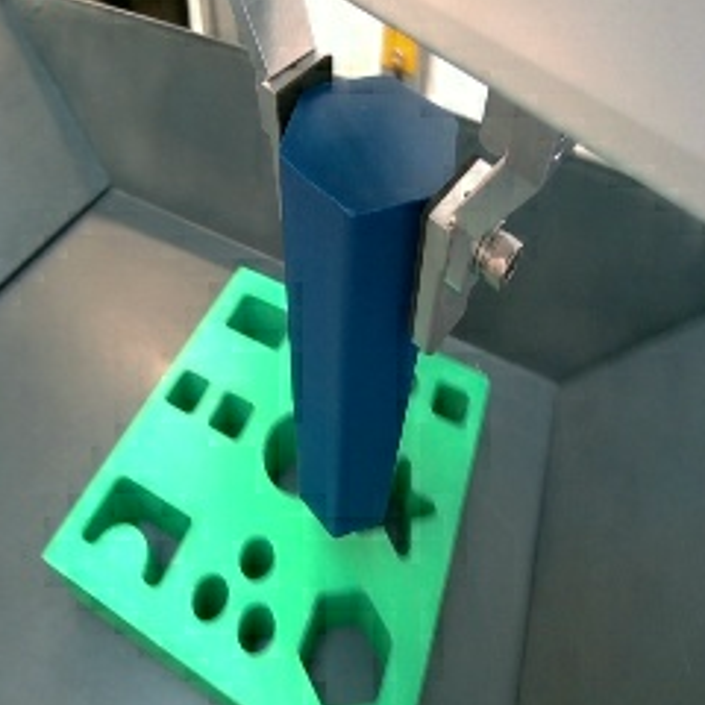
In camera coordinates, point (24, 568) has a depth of 32 cm.
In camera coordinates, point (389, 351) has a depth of 15 cm.
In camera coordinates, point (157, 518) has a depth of 32 cm.
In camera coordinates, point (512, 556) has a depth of 34 cm.
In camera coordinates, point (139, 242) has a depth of 51 cm.
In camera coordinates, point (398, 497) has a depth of 34 cm.
